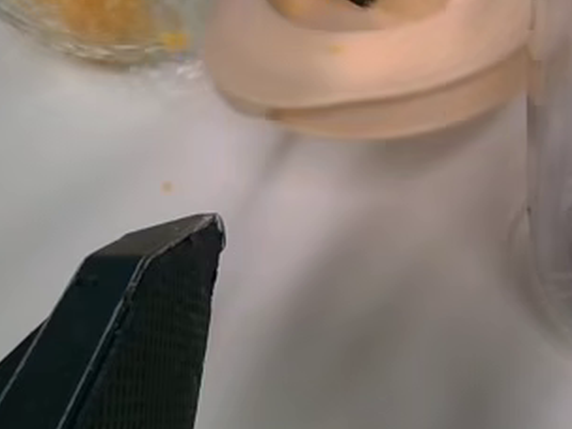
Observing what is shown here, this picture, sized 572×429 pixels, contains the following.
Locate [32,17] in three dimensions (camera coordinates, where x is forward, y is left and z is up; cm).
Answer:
(34.7, 11.2, 8.8)

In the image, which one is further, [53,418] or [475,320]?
[475,320]

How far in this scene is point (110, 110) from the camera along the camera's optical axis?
1.156ft

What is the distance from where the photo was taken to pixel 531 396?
0.770ft

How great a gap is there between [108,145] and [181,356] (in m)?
0.266

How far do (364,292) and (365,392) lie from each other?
0.038 meters

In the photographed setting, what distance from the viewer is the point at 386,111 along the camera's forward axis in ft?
0.742

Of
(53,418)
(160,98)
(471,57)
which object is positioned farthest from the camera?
(160,98)

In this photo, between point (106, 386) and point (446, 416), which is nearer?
point (106, 386)

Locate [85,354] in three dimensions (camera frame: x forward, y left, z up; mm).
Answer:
(67, 17, -12)

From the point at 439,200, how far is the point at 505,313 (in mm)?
52

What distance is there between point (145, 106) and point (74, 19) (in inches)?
1.88

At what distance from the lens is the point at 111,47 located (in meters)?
0.354

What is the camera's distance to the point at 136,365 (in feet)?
0.236

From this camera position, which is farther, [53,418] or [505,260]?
[505,260]

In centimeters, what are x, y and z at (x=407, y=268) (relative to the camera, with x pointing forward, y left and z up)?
(26.9, -4.5, -2.0)

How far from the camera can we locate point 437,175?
0.288 m

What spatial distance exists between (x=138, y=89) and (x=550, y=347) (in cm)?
22.0

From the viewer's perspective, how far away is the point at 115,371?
0.224ft

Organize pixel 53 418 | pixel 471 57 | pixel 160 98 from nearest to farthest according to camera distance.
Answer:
pixel 53 418 → pixel 471 57 → pixel 160 98

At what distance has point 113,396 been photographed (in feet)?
0.222

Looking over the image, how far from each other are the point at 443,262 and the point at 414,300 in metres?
0.018

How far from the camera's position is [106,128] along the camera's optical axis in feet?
1.132
